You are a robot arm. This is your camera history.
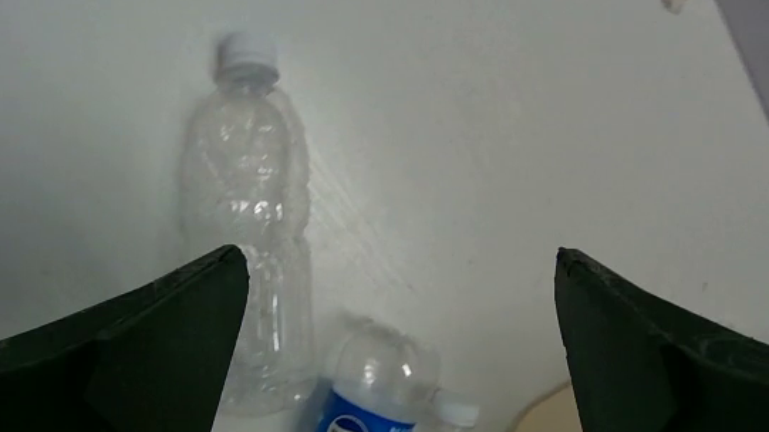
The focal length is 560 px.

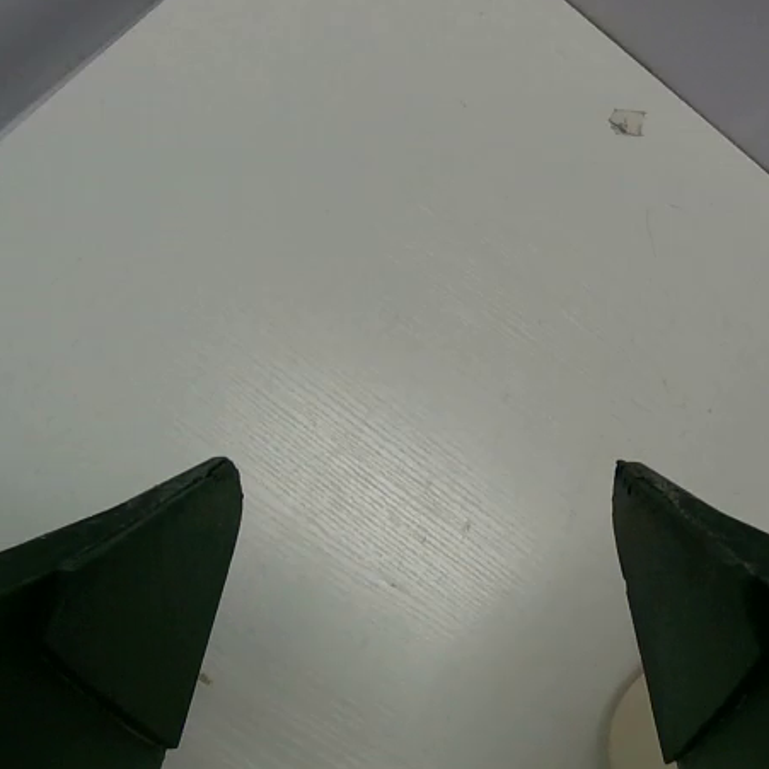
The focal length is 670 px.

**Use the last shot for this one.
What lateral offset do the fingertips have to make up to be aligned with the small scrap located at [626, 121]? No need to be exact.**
Approximately 13 cm to the right.

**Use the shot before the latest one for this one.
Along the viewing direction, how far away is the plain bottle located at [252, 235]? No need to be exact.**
34 cm, roughly.

